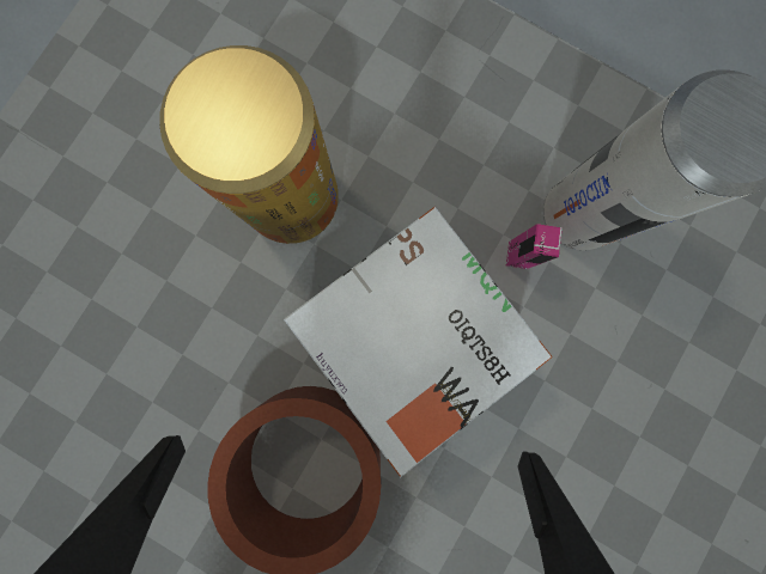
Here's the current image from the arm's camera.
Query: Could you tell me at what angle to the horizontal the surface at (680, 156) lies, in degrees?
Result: 44
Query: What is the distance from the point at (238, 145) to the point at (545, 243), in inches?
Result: 7
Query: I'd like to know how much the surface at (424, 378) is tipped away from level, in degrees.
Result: 0
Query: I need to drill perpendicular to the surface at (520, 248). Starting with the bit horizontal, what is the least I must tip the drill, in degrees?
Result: 0
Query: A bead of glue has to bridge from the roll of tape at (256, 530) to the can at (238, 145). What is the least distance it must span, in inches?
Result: 4
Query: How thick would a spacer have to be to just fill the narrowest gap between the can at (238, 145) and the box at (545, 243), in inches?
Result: 5
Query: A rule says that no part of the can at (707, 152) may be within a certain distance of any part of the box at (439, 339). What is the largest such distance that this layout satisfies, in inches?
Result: 3
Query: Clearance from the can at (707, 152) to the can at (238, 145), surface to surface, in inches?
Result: 6
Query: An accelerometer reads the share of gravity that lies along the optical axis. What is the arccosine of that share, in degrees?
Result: 5
